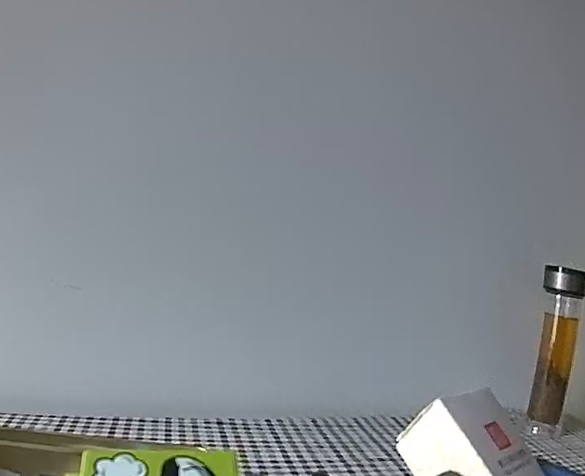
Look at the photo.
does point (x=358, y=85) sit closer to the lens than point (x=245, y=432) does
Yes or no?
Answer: No.
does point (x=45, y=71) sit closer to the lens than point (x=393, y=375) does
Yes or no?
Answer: Yes.
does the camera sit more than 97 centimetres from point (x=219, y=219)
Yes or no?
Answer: No.
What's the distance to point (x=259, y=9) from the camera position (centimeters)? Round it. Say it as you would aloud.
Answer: Fifty-four centimetres.
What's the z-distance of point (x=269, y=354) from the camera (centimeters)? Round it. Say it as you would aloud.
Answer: Fifty-four centimetres.
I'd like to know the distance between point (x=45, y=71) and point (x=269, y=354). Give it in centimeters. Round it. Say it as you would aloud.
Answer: Thirty-nine centimetres.
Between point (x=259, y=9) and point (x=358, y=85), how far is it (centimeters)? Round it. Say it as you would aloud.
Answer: Fourteen centimetres.
